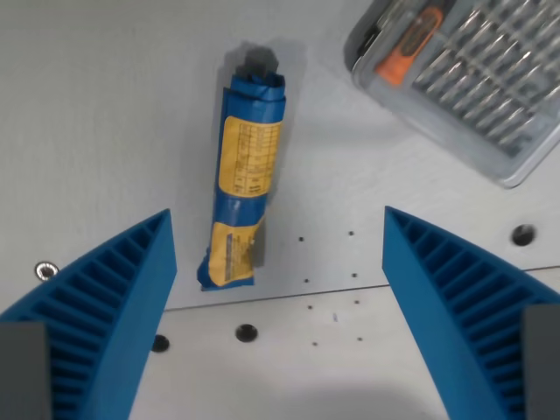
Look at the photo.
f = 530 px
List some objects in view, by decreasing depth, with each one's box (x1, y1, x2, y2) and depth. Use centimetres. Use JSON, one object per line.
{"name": "clear plastic toolbox", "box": [353, 0, 560, 187], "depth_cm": 32.1}
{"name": "orange screwdriver", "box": [375, 0, 455, 86], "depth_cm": 31.1}
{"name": "blue and yellow wrapper", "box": [198, 73, 285, 290], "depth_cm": 30.3}

